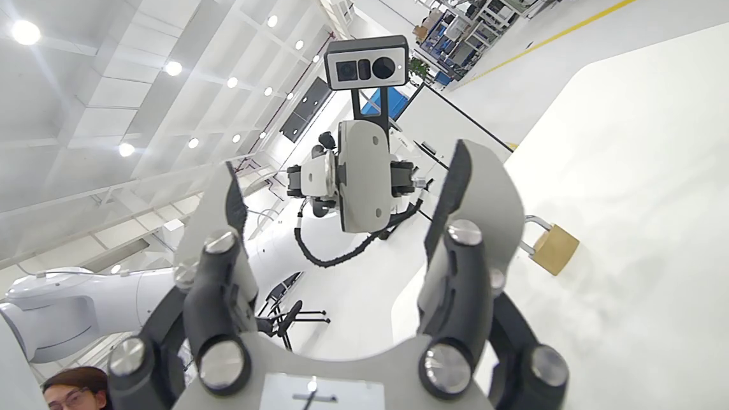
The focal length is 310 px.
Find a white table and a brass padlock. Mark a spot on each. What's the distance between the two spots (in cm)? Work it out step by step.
White table: pixel (633, 196), depth ≈ 27.0 cm
Brass padlock: pixel (555, 249), depth ≈ 29.7 cm
Offset in the image plane ≈ 8.0 cm
Depth offset = 29.7 - 27.0 = 2.7 cm
Total distance = √(offset in the image plane² + depth offset²) = √(8.0² + 2.7²) = 8.4 cm
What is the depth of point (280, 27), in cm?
525.3
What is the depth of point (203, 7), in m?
3.51
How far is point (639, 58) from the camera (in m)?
0.38
